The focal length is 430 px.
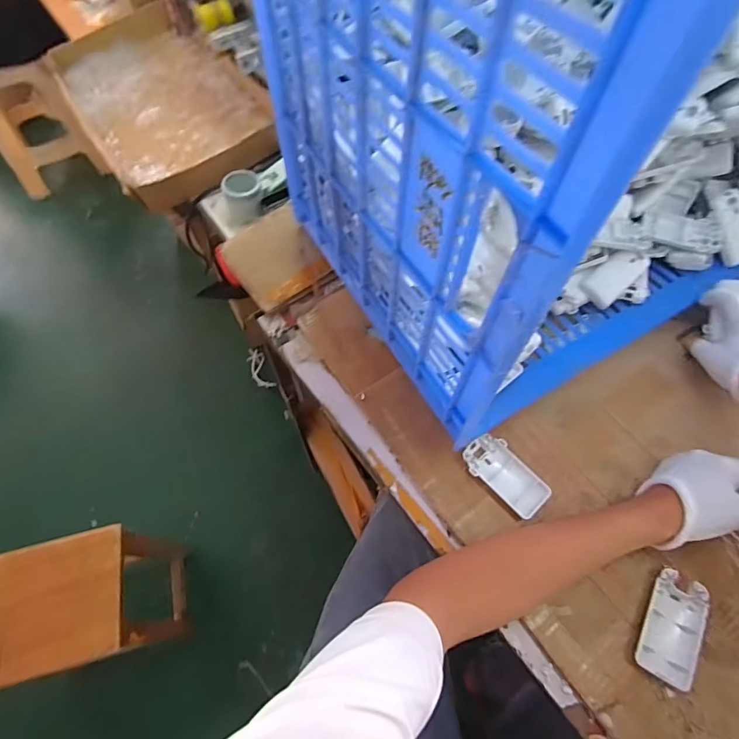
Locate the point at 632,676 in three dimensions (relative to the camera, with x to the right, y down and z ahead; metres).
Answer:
(0.239, 0.278, 0.389)

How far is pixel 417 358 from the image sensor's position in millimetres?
466

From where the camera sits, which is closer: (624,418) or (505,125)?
(505,125)

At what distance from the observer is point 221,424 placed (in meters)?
1.417

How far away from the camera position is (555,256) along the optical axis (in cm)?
23.7

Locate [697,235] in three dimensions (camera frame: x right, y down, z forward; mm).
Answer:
(414, -169, 542)

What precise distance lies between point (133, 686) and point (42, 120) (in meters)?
1.868

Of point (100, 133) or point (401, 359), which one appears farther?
point (100, 133)

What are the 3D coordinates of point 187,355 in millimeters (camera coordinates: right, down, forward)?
(-613, -48, 1445)

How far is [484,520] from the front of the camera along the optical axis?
1.498 feet

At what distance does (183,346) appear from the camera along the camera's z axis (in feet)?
4.732

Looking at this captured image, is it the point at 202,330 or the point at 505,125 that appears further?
the point at 202,330

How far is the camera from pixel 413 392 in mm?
523

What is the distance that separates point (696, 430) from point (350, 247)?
1.463 ft

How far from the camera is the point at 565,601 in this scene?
16.50 inches

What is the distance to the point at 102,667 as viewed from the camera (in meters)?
1.045

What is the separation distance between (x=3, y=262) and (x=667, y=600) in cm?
199.1

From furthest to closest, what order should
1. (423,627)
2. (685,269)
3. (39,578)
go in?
(39,578), (685,269), (423,627)

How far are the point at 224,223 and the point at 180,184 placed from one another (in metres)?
0.094

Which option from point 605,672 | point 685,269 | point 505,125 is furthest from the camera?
point 685,269

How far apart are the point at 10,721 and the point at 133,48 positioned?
4.889 feet

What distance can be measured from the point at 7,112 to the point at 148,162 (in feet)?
3.903

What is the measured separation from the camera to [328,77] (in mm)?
363
